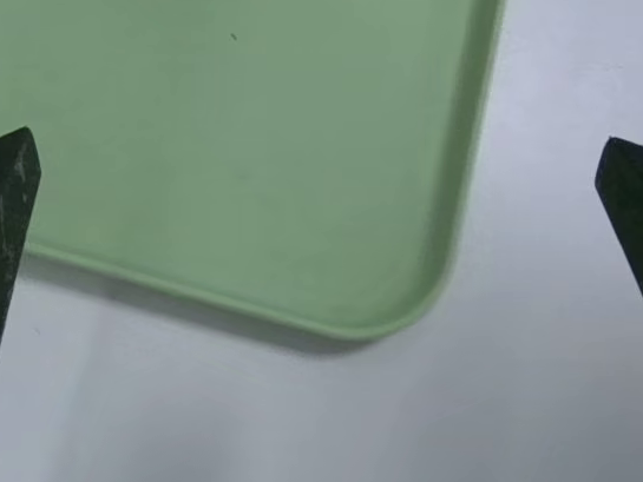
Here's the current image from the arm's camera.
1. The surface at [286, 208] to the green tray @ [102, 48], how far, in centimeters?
7.9
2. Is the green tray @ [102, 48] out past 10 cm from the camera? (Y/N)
Y
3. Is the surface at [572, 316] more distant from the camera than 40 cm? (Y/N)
N
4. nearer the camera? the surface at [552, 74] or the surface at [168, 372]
surface at [168, 372]
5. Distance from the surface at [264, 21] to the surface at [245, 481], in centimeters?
14.9
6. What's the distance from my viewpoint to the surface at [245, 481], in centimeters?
23.5
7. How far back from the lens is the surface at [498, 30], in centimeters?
26.8
